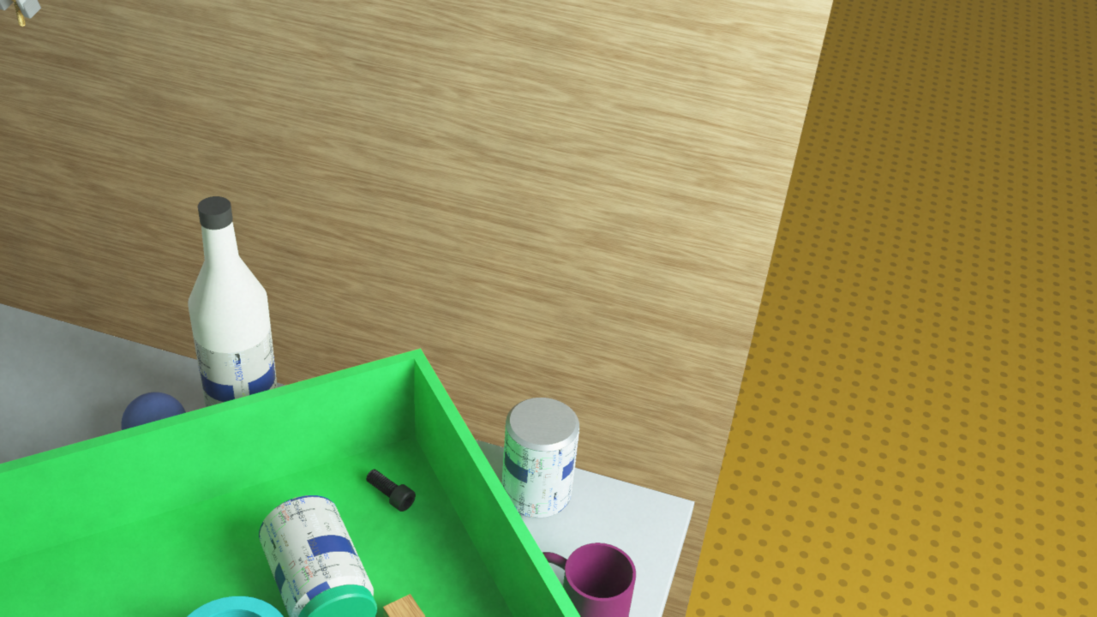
Prompt: Work out whether the mug at <597, 579> or pixel <904, 200> is the more distant one.
Response: pixel <904, 200>

Prompt: How far away does pixel <486, 428> sit from the point where this was shot, in feet? Number only.
Response: 5.7

Prompt: So how far away from us is the bolt at <391, 489> in this picture, in feet? Number only.
Response: 4.0

